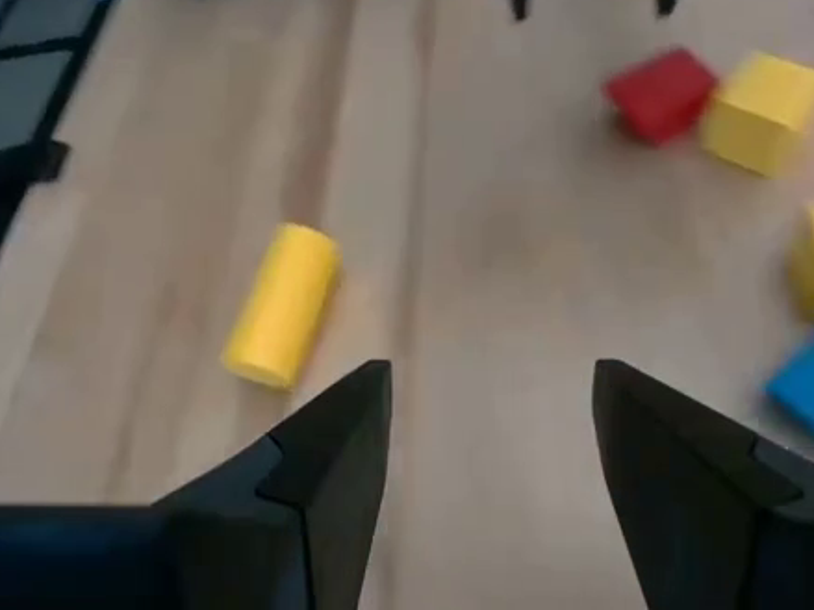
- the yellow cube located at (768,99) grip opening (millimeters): 35
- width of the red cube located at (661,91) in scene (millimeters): 40
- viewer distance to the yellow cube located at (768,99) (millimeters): 221
